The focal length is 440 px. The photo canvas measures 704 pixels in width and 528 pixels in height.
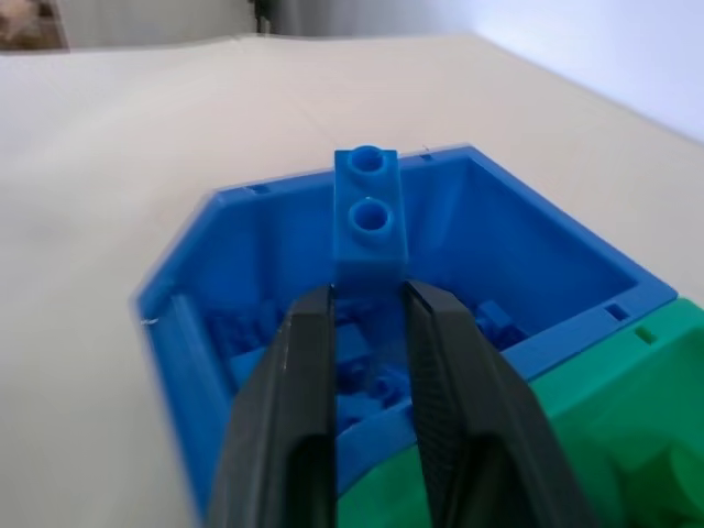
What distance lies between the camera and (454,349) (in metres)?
0.068

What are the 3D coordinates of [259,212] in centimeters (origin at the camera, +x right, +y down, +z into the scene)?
(-3.6, -2.1, 18.0)

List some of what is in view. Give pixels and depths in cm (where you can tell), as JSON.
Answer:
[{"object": "blue bin", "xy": [517, 264]}, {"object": "small blue block", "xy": [369, 215], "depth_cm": 10.4}]

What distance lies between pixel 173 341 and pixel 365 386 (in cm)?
8.1

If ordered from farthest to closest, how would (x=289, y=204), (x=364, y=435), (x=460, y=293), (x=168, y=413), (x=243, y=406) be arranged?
1. (x=460, y=293)
2. (x=289, y=204)
3. (x=168, y=413)
4. (x=364, y=435)
5. (x=243, y=406)

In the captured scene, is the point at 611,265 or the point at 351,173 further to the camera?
the point at 611,265

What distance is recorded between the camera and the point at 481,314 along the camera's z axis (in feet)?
0.714

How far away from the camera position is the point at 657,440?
0.543ft

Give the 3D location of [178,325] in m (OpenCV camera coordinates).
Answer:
(-0.063, 0.024, 0.164)

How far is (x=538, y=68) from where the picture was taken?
619 millimetres

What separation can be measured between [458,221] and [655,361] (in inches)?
4.37

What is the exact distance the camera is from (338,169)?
0.111 metres

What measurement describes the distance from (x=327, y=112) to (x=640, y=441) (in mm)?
383

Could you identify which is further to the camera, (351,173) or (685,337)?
(685,337)

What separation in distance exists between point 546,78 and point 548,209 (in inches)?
19.50

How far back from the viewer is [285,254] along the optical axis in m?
0.200

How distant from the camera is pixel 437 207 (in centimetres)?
23.5

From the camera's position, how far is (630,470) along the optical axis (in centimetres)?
17.0
